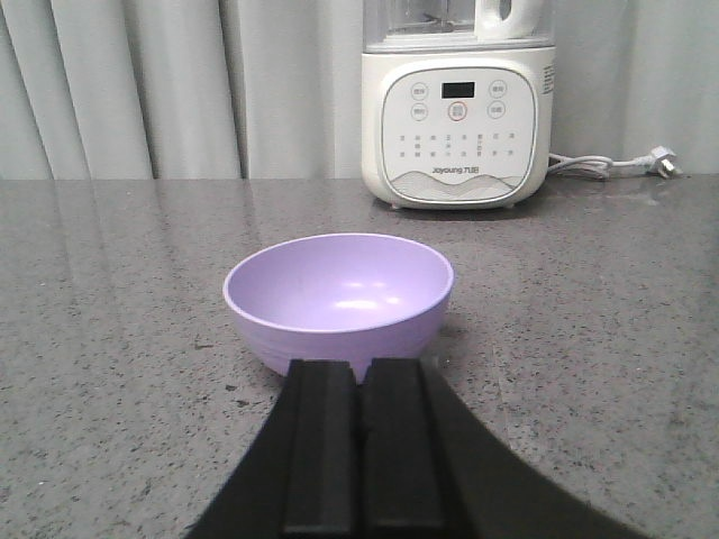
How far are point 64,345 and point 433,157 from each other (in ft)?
1.18

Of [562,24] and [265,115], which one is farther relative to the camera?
[265,115]

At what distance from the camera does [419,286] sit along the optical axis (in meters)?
0.35

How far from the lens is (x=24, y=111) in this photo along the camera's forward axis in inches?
31.33

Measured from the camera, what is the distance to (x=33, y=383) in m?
0.34

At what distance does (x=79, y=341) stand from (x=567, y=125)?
606 mm

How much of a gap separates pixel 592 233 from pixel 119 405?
1.407 feet

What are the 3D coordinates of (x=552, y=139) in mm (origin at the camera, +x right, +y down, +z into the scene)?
(248, -143, 718)

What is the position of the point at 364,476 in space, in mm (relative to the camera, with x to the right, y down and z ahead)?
(1, 31, 76)

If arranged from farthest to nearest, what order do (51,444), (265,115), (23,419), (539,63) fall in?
(265,115) → (539,63) → (23,419) → (51,444)

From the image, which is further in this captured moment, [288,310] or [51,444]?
[288,310]

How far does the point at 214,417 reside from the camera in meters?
0.30

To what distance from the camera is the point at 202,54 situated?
0.73 metres

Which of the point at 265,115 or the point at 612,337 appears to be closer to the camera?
the point at 612,337

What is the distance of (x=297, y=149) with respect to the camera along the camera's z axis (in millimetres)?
768

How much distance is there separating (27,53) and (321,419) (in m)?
0.85

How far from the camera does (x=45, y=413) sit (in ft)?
1.03

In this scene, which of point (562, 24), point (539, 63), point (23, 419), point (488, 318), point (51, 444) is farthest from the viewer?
point (562, 24)

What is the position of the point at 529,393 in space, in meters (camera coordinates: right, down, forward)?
(0.094, 0.079, 0.309)

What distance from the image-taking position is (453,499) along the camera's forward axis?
7.0 cm

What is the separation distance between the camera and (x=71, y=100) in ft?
2.56

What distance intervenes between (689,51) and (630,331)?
478 mm

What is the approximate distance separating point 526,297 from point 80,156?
0.68 metres
